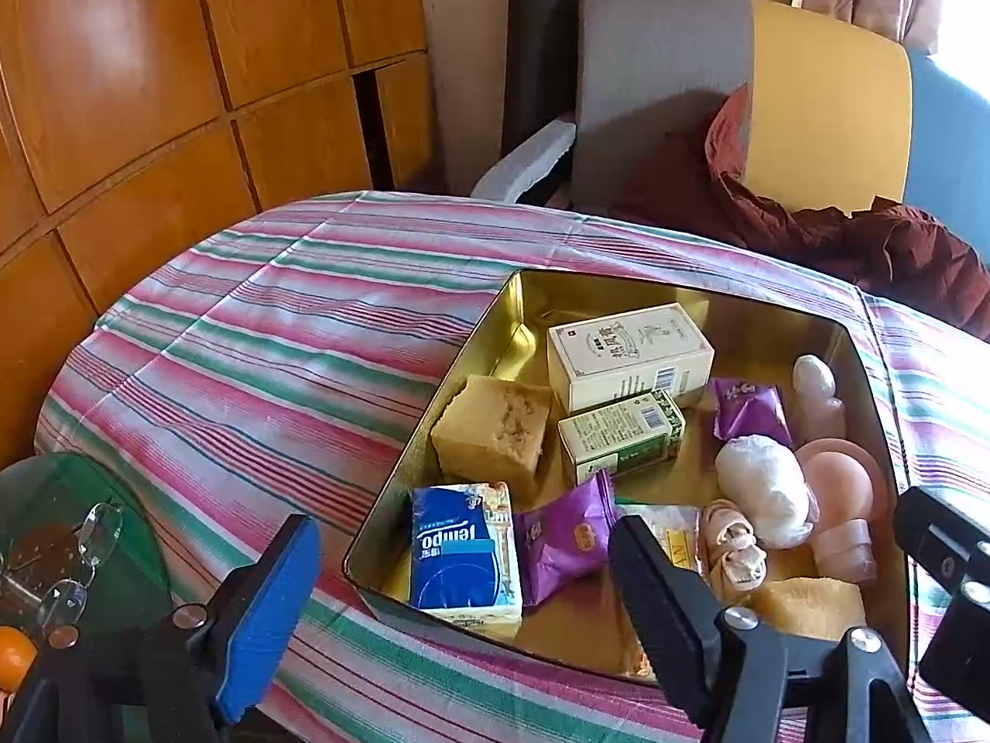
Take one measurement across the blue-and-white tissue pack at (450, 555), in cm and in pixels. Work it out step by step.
Real size ≈ 5.4 cm
Edges: (409, 555), (516, 555)
Size in pixels = 516 - 409 = 107 px
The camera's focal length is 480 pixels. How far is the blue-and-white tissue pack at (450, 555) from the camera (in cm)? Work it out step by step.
Distance from the camera = focal length * real size / size in pixels = 480 * 5.4 / 107 = 24.2 cm
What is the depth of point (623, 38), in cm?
75.8
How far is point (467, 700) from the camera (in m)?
0.197
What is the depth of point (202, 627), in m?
0.066
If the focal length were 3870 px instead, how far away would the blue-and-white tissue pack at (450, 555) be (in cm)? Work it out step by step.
Distance from the camera = focal length * real size / size in pixels = 3870 * 5.4 / 107 = 195.3 cm
